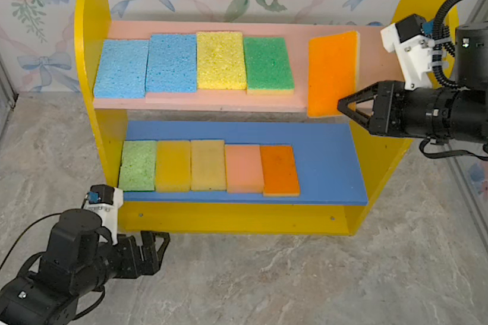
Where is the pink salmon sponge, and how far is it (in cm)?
(245, 168), 87.0 cm
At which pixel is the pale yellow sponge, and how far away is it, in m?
(207, 156), 0.898 m
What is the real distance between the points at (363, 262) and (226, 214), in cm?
30.3
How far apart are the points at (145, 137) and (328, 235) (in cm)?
45.3
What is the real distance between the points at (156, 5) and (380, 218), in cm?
71.2
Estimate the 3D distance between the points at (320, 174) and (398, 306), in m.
0.298
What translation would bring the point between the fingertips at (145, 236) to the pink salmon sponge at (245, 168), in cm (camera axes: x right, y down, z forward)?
18.5, -11.3, 9.2
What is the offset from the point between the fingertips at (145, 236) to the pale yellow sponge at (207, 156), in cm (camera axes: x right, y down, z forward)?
11.2, -13.5, 12.1
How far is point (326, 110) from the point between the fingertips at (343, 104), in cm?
2.4
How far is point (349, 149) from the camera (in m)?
0.936
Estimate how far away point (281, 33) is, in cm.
75.6
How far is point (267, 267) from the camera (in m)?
0.924
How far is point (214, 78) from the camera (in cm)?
66.7
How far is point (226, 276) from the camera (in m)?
0.910
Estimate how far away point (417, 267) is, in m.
0.926
